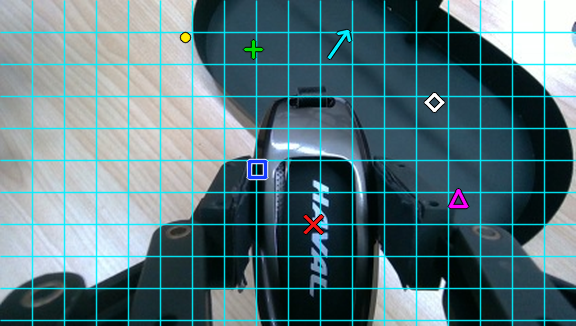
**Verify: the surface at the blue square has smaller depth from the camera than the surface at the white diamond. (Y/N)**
Y

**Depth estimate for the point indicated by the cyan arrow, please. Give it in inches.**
9.8

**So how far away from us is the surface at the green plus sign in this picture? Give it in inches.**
9.8

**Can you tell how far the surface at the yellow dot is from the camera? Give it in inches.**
10.1

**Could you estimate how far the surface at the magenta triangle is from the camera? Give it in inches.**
8.5

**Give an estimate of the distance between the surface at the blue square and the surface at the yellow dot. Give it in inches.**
8.6

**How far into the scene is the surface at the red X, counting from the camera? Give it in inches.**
3.3

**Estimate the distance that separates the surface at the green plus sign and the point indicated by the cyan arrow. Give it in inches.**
3.2

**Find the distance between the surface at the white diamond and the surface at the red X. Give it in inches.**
7.7

